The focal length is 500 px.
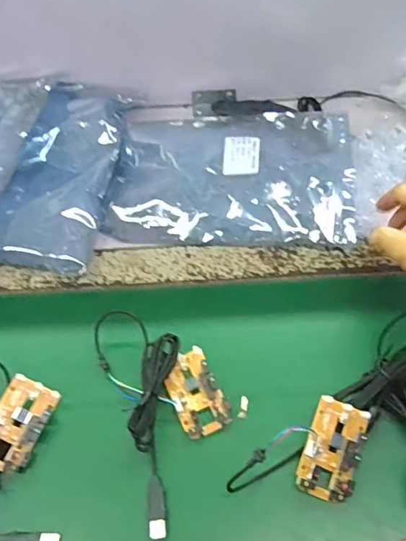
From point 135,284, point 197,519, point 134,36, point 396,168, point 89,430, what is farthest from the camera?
point 134,36

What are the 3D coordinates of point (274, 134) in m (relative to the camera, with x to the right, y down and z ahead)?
(0.089, -0.169, 0.628)

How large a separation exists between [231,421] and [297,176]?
0.286 metres

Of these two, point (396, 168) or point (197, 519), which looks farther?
point (396, 168)

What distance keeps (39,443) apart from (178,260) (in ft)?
0.748

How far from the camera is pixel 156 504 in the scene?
1.379 ft

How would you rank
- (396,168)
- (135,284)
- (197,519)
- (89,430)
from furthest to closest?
(396,168), (135,284), (89,430), (197,519)

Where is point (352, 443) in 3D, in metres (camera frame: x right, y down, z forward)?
(0.125, 0.146, 0.416)

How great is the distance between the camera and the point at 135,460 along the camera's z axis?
441mm

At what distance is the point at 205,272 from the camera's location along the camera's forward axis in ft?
1.781

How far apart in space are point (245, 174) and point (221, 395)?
25.2cm

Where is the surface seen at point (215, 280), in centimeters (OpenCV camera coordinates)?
(1.3, 1.1, 53.8)

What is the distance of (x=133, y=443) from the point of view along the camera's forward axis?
44.6 centimetres

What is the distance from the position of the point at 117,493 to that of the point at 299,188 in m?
0.363

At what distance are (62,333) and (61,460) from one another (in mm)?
120

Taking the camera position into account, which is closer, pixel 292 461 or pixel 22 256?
pixel 292 461

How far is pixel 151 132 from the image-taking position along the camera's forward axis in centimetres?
64.1

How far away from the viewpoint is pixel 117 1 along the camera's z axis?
32.53 inches

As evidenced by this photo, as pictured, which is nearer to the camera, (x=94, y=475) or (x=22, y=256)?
(x=94, y=475)

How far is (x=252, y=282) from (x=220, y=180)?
0.423 ft

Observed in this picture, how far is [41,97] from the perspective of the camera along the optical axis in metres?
0.627

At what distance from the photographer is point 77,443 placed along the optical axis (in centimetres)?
45.7

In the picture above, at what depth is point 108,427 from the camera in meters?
0.461
